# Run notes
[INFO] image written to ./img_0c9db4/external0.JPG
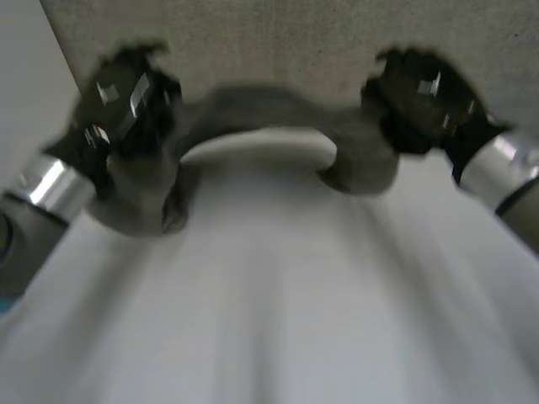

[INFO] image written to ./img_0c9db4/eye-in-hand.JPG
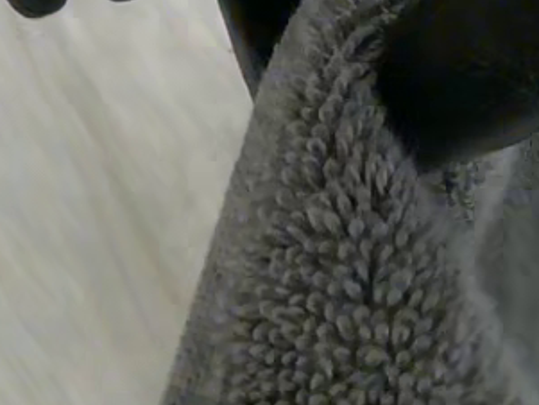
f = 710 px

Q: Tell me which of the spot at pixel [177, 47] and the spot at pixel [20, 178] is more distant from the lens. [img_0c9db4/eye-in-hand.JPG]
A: The spot at pixel [177, 47].
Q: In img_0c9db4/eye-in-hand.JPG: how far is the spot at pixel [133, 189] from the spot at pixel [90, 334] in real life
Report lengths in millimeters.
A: 142 mm.
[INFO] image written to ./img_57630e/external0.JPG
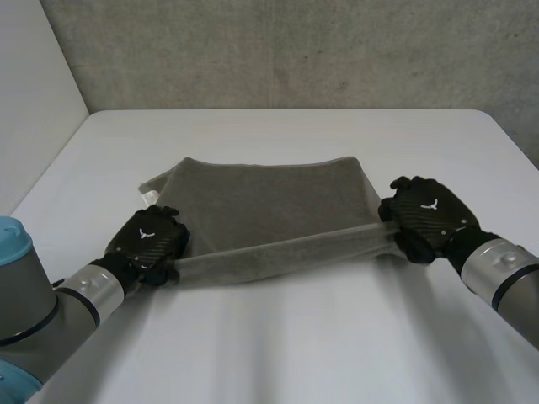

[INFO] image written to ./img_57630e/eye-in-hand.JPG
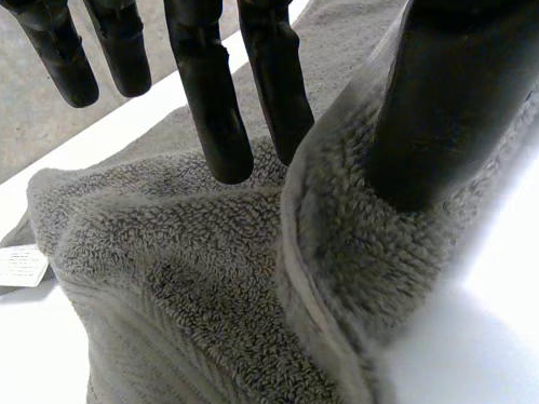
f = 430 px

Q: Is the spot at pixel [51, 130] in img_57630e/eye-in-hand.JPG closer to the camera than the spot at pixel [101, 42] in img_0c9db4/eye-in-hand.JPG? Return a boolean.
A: True
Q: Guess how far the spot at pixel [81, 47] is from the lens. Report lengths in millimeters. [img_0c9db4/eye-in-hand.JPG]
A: 711 mm.
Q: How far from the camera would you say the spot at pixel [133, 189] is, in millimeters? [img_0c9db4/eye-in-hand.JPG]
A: 680 mm.
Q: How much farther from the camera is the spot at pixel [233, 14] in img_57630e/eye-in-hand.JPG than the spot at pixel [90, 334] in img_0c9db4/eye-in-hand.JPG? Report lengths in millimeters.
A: 144 mm.
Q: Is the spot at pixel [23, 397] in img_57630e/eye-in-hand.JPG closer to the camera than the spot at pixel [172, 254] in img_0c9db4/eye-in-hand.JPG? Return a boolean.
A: True
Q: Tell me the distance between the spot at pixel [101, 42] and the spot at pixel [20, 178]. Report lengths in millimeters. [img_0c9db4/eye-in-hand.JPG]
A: 168 mm.
